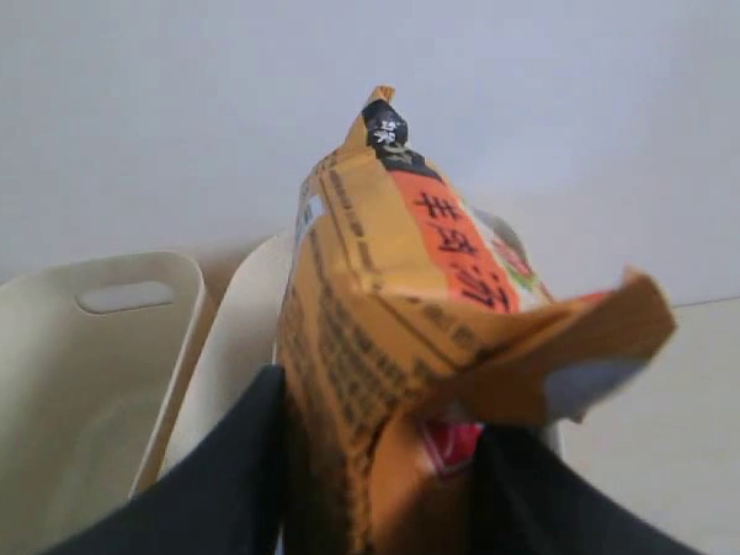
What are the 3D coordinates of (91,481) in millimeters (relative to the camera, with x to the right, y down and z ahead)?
(-206, 151, 463)

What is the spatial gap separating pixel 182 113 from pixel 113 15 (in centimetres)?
6.1

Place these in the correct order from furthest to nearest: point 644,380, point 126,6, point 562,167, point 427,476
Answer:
point 644,380 → point 562,167 → point 126,6 → point 427,476

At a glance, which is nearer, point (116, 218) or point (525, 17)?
point (525, 17)

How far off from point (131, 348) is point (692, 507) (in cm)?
40.3

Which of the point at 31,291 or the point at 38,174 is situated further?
the point at 31,291

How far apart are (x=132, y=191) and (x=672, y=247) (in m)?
0.364

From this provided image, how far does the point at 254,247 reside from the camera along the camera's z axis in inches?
16.85

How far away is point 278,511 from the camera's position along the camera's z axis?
7.1cm

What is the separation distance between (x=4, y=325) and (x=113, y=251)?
0.089 metres

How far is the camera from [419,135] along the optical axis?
356 mm

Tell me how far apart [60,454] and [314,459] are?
45.3cm

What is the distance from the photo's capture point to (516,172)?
1.231 ft

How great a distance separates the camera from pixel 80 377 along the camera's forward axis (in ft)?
1.555

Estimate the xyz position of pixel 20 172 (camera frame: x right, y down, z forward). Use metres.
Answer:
(-0.218, -0.065, 0.380)

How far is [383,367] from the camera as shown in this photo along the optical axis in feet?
0.229

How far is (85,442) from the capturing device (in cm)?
48.2

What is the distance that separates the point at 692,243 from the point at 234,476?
416 mm

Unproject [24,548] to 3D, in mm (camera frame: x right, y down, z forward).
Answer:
(-238, 186, 431)

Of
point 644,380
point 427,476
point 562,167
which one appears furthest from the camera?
point 644,380

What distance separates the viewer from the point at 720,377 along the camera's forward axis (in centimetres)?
41.7

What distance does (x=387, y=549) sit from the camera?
74mm

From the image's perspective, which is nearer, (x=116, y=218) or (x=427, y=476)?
(x=427, y=476)
